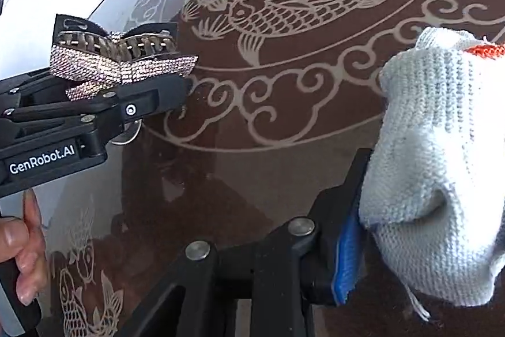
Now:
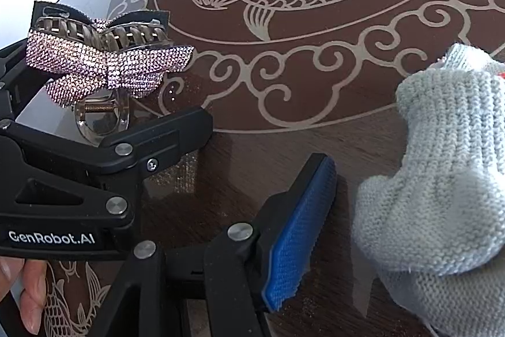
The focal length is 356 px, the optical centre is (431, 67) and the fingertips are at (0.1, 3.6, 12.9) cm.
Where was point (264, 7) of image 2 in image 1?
[256, 35]
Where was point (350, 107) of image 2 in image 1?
[327, 125]
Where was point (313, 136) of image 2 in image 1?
[294, 152]
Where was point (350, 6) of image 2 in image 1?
[332, 29]
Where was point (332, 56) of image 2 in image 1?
[313, 77]
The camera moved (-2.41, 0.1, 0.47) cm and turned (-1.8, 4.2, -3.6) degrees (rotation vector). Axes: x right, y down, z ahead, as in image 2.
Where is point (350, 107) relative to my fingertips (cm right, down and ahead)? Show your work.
In image 1: (327, 125)
Lens distortion: small
Without the rotation = (327, 125) rotated by (1.8, -4.2, 3.6) degrees = (295, 107)
Parallax in x = 295 - 350 = -55 px
Pixels from centre = 295 - 431 = -136 px
Depth = (focal length * move right - pixels from centre * move ahead) / parallax = (356 * (-2.41) - (-136) * 0.47) / (-55) = (-857.96 - (-63.92)) / (-55) = -794.04 / (-55) = 14.4 cm
Right of the camera = (x - centre x) * depth / focal length = (350 - 431) * 14.4 / 356 = -3.3 cm
Down from the camera = (y - centre y) * depth / focal length = (107 - 67) * 14.4 / 356 = 1.6 cm
From the fingertips = (right, down, depth) - fingertips = (-3.3, 1.6, 14.4) - (0.1, 3.6, 12.9) = (-3.4, -2.0, 1.5) cm
Would closing now pinch that exact spot? no
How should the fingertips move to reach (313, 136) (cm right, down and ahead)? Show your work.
In image 1: (294, 152)
Lens distortion: too large to triangulate
Depth ~ 13.2 cm
Right of the camera ~ -4.6 cm
Down from the camera ~ 2.7 cm
From the fingertips = (right, down, depth) - fingertips = (-4.6, 2.7, 13.2) - (0.1, 3.6, 12.9) = (-4.7, -0.9, 0.3) cm
Would closing now pinch that exact spot? maybe
